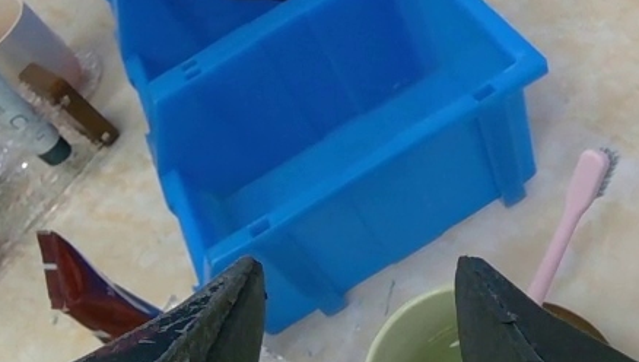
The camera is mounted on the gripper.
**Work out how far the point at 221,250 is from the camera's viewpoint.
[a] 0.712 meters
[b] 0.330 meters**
[b] 0.330 meters

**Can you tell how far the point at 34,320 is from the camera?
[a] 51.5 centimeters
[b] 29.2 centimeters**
[a] 51.5 centimeters

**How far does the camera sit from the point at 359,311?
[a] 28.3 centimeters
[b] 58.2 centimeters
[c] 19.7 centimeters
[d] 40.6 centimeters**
[d] 40.6 centimeters

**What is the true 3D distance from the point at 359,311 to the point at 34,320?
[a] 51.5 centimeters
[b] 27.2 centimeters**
[b] 27.2 centimeters

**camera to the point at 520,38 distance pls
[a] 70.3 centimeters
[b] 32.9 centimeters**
[b] 32.9 centimeters

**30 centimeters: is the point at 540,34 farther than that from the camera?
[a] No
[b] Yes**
[b] Yes

